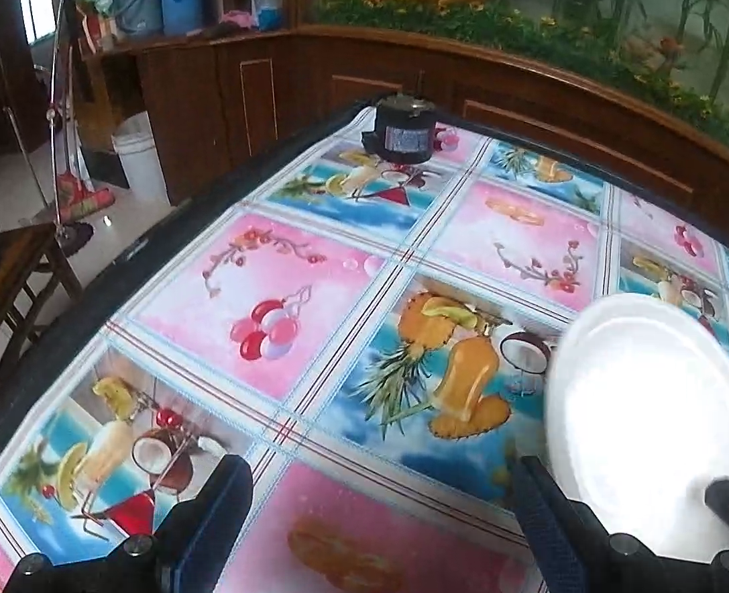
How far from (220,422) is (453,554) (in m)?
0.13

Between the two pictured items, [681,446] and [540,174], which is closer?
[681,446]

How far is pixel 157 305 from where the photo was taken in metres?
0.25

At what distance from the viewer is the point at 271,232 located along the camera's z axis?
0.991 feet

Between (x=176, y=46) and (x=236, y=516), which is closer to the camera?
(x=236, y=516)

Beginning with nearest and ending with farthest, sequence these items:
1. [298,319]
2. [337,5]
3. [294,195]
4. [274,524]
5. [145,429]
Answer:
1. [274,524]
2. [145,429]
3. [298,319]
4. [294,195]
5. [337,5]

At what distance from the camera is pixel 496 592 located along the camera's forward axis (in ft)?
0.46

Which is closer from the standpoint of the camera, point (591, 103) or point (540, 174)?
point (540, 174)

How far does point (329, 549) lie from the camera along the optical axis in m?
0.15

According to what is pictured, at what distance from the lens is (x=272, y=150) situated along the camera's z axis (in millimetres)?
399

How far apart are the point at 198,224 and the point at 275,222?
0.06m

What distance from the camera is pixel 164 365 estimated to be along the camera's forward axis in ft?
0.72

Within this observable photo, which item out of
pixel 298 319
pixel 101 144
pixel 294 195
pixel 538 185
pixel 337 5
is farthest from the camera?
pixel 101 144

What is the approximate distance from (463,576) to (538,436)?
0.08m

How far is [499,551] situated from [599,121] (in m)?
1.06

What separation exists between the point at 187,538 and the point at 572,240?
0.34 metres

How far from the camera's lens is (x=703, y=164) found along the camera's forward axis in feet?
2.52

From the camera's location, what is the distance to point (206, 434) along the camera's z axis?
0.19 metres

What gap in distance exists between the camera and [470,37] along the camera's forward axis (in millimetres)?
924

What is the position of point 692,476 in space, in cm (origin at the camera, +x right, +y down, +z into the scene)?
(17.8, 9.1, 15.5)

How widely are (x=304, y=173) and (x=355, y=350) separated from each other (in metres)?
0.20

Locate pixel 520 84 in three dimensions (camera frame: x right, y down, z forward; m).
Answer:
(0.389, -0.559, 0.917)

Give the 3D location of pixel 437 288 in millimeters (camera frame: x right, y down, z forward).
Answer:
(47, -6, 266)
